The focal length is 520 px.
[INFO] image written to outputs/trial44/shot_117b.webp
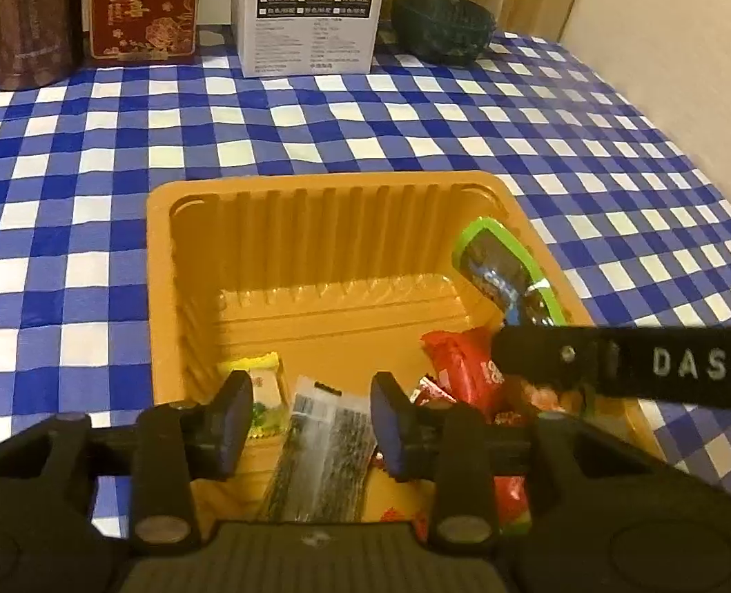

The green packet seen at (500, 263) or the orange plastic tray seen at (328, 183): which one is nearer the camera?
The green packet.

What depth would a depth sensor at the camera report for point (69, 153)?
0.341 meters.

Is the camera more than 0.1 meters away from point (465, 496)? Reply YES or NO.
NO.

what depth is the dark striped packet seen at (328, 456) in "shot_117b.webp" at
0.226 meters.

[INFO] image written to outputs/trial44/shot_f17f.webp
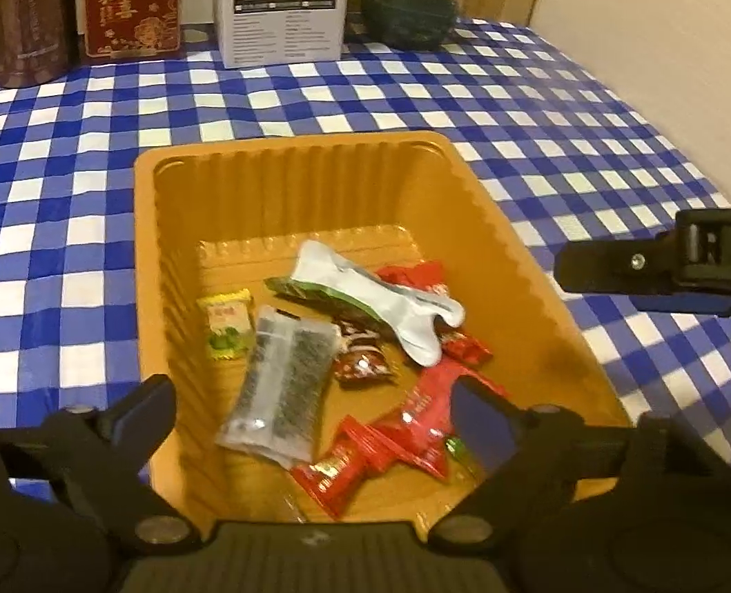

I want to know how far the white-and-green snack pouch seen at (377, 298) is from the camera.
0.292 meters.

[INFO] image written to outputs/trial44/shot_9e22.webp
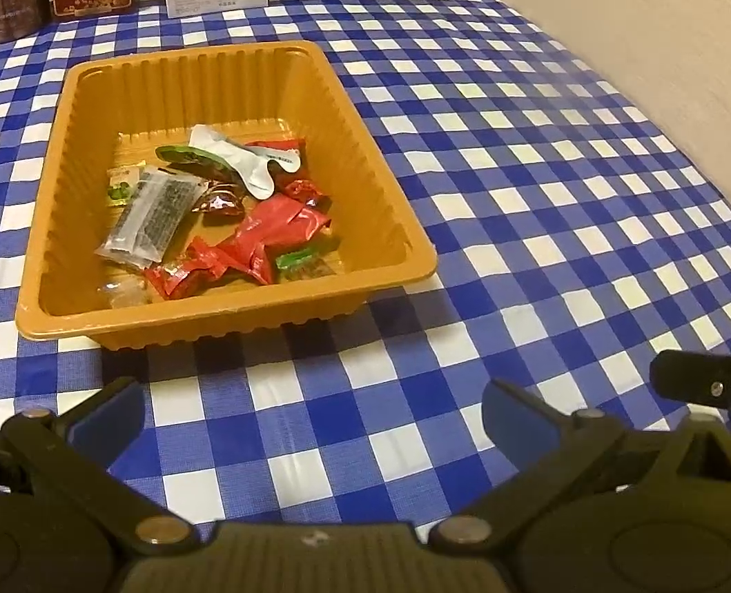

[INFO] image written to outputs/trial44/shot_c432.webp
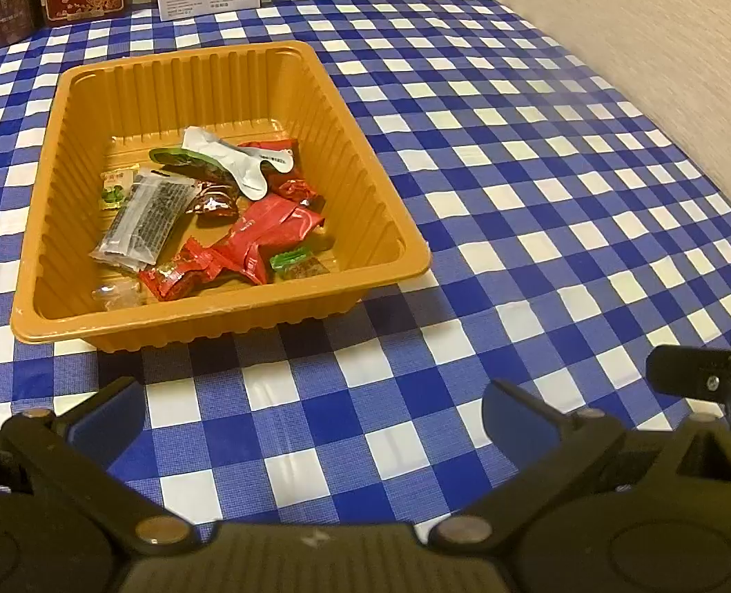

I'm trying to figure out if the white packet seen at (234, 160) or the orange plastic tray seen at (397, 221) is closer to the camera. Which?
The orange plastic tray.

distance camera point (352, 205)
0.322 meters.

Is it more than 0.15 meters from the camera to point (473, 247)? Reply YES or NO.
YES.

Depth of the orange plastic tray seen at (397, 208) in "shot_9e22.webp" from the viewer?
0.287 meters.

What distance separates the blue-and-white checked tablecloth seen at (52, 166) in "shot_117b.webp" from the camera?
0.329 meters.

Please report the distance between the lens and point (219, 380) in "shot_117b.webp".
0.254 meters.

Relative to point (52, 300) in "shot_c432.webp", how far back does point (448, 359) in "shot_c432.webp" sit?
0.073 meters.

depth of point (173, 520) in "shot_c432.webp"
0.062 meters.

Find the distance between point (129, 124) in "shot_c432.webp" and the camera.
0.388 meters.

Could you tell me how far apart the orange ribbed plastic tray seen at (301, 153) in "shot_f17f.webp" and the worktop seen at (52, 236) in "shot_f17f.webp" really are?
0.185 meters.

